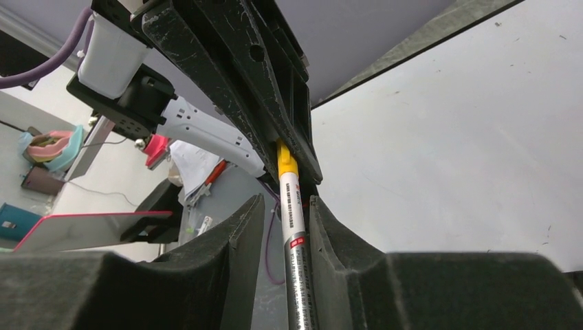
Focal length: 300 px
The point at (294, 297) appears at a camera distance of 10.6 cm.
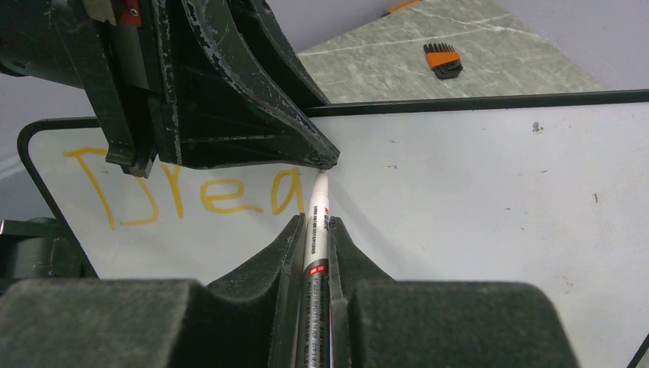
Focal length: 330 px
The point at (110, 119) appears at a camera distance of 12.0 cm.
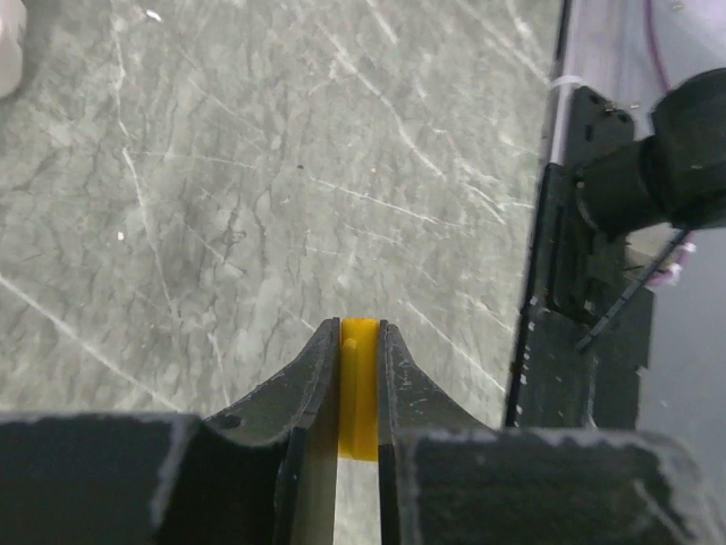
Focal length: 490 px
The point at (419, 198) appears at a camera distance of 32.8 cm.
